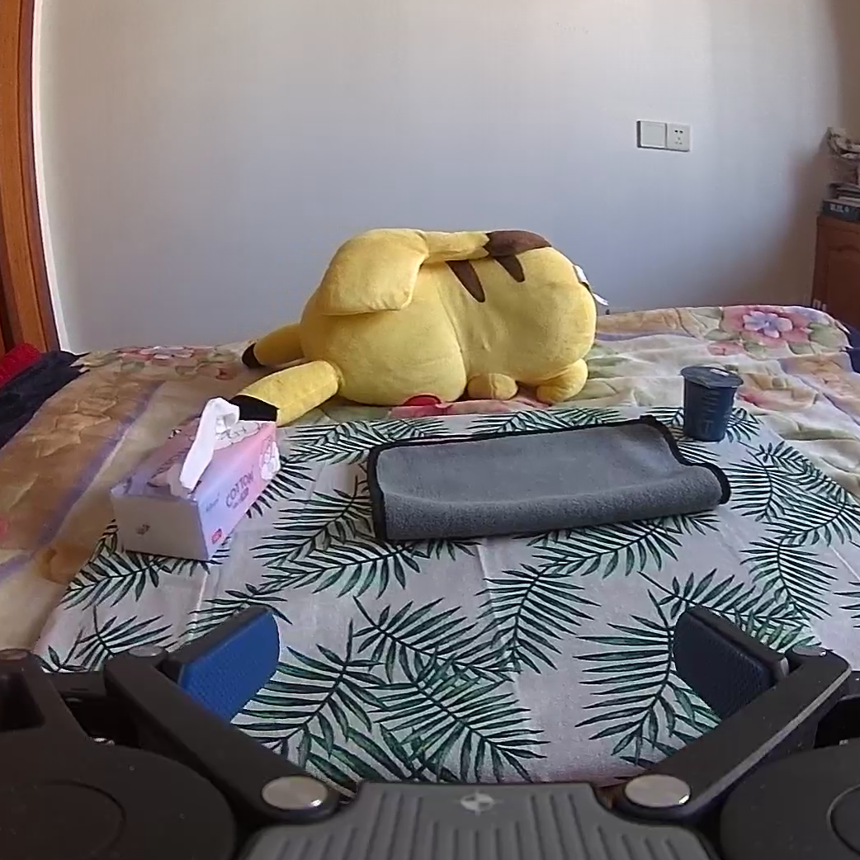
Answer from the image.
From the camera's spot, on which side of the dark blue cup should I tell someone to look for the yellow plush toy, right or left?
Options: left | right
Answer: left
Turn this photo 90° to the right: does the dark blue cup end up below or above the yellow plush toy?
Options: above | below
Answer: below
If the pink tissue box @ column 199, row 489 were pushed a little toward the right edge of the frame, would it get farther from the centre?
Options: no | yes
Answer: no
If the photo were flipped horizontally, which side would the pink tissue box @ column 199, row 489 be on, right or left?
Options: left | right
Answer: right
